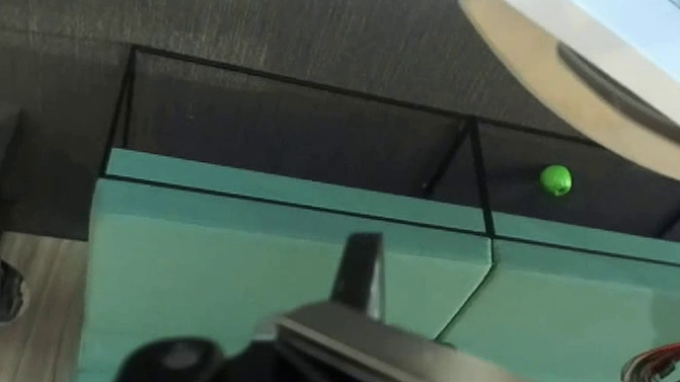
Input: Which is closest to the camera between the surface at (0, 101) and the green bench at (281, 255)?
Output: Looks like the green bench at (281, 255).
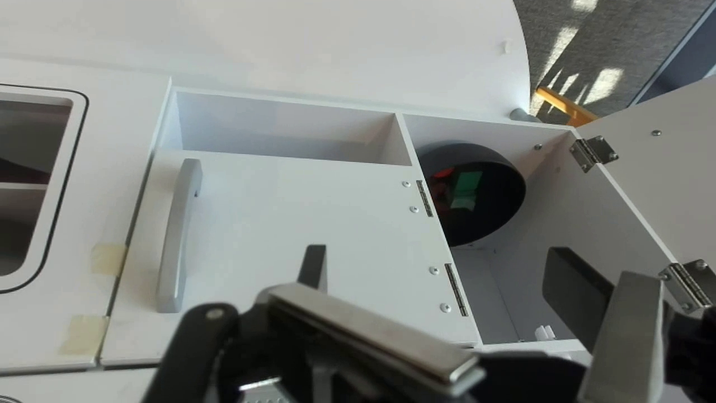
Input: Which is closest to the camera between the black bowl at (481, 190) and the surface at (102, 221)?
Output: Looks like the surface at (102, 221).
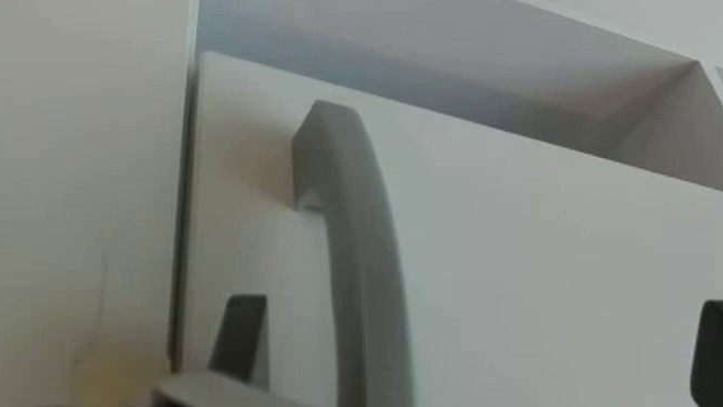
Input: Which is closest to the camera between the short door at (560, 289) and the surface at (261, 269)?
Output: Looks like the surface at (261, 269).
